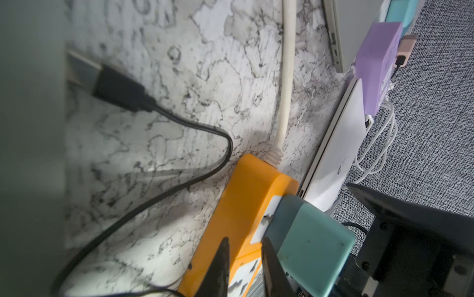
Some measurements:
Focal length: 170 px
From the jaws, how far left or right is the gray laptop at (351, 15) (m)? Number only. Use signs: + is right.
0.088
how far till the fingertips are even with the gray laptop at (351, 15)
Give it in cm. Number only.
10.1
